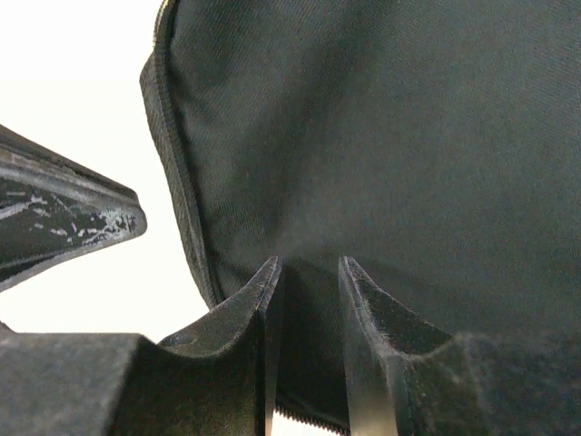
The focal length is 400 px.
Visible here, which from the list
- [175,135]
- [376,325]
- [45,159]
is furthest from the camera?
[175,135]

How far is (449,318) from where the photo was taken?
16.8 cm

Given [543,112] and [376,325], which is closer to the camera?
[376,325]

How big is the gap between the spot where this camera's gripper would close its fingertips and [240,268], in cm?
4.1

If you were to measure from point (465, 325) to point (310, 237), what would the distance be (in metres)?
0.078

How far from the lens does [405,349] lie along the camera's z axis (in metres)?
0.065

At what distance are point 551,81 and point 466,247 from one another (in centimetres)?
7.1

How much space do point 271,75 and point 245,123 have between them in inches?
0.87

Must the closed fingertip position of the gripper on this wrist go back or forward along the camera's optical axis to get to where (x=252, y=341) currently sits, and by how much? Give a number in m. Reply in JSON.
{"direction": "back", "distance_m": 0.070}

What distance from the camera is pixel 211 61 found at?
164mm

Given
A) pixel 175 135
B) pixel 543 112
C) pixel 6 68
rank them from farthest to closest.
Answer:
pixel 6 68 → pixel 175 135 → pixel 543 112

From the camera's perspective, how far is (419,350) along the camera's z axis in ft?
0.219

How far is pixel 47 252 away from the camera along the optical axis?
0.416 ft

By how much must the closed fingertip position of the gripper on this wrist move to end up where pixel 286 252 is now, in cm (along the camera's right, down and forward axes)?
(-0.9, -0.3, 2.5)

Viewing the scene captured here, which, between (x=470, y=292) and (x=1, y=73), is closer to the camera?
(x=470, y=292)

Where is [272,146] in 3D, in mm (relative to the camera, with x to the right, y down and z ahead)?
(-7, -30, 168)

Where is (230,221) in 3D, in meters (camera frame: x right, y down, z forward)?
(-0.026, 0.001, 0.175)

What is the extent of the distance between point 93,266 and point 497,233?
0.881 ft

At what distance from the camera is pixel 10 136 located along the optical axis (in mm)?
117

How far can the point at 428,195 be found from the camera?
16.2 centimetres

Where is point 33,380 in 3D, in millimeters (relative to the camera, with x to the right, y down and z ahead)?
(-21, 13, 33)

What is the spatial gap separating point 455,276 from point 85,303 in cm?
26.4

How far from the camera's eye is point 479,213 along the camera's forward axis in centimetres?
15.7

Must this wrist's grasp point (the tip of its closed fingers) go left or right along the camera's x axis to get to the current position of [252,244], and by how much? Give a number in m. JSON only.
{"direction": "left", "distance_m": 0.024}

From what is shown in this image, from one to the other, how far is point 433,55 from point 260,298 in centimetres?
11.9

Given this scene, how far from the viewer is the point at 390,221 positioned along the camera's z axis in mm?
166

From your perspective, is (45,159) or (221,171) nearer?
(45,159)
